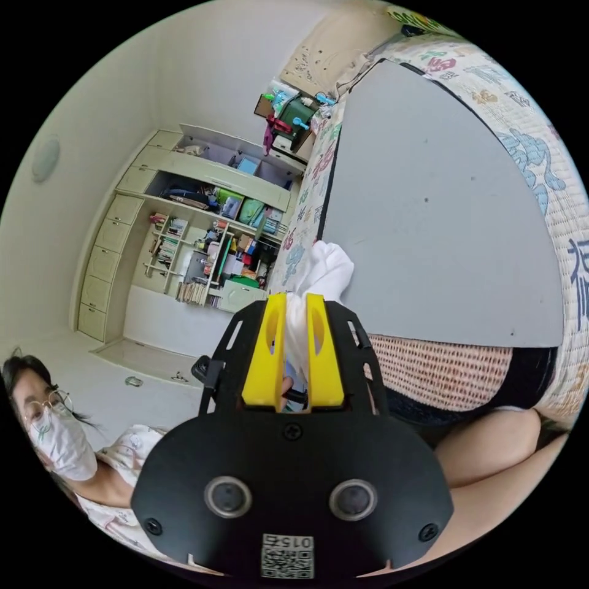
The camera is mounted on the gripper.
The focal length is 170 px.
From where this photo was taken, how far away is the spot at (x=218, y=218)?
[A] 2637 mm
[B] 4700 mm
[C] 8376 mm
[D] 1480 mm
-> A
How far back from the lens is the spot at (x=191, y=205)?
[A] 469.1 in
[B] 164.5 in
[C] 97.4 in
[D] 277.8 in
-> C
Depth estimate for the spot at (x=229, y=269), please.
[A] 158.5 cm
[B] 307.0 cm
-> B
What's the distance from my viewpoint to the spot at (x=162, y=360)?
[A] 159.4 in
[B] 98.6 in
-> B
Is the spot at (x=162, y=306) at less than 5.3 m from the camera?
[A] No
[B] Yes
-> B
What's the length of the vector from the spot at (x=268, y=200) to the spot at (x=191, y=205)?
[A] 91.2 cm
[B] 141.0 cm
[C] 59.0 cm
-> B
